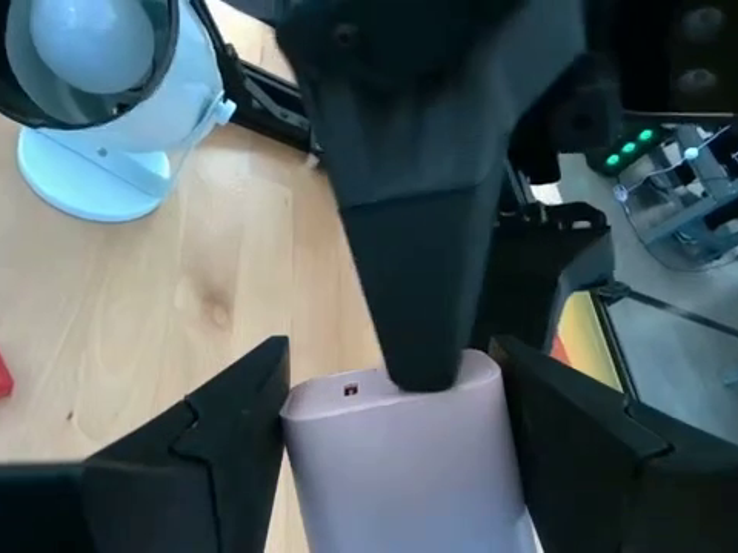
Estimate depth: the flat pale pink rectangular block at (397,452). Measure in cm.
Answer: approx. 8.5 cm
which is nearer, point (388,235) or point (720,162)
Answer: point (388,235)
In this photo, does point (151,277) lie less than 20 cm from the point the shot was taken from?
Answer: no
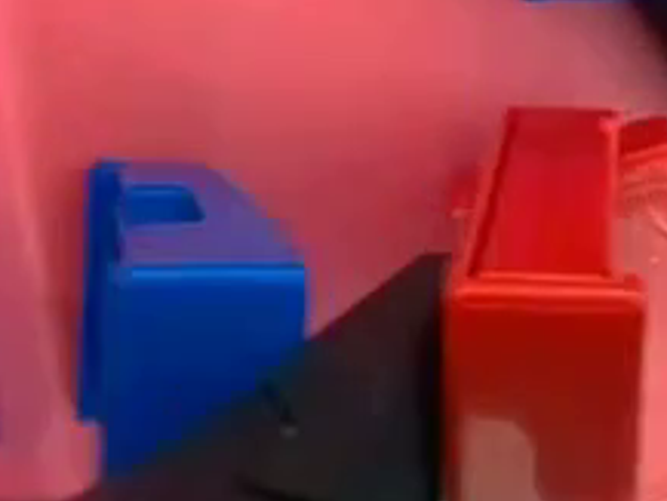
Estimate depth: point (35,4). Measure in cm.
Answer: approx. 13.5 cm
which is nearer, point (653,241) or the red rectangular plastic block at (564,379)
Answer: the red rectangular plastic block at (564,379)
In this photo, does point (394,481) lie less than 6 cm from the point the shot was taken from?
Answer: no
